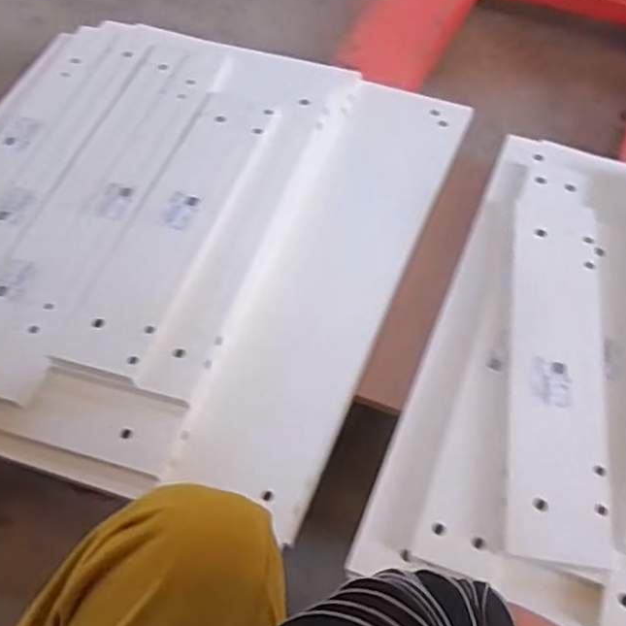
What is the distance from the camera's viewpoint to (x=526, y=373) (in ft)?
2.307

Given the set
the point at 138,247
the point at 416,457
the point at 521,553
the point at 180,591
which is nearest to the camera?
the point at 180,591

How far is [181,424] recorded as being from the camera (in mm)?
719

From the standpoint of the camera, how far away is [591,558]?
599 mm

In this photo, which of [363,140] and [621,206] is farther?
[363,140]

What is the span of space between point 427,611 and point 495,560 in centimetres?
34.4

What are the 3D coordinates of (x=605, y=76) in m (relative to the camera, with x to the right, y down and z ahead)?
(0.550, -0.445, 1.218)

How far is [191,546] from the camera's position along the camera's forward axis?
0.449m

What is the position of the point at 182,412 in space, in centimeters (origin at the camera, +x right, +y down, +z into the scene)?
(-13.9, 10.8, 72.0)

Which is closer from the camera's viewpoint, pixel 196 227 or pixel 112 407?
pixel 112 407

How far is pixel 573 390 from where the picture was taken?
2.242 feet

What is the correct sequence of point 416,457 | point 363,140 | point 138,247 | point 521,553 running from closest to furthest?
point 521,553
point 416,457
point 138,247
point 363,140

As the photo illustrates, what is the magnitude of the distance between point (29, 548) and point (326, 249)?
0.554 meters

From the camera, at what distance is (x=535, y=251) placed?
79.1 centimetres

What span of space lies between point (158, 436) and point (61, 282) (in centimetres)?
21.6

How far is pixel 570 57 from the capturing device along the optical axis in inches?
49.79

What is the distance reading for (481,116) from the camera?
1221 millimetres

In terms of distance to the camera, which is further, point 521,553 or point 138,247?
point 138,247

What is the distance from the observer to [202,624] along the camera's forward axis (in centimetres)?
42.9

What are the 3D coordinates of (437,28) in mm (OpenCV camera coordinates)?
(233, -531, 1234)

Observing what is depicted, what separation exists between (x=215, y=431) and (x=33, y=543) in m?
0.358

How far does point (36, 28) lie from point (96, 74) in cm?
55.8

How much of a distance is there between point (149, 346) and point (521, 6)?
42.58 inches
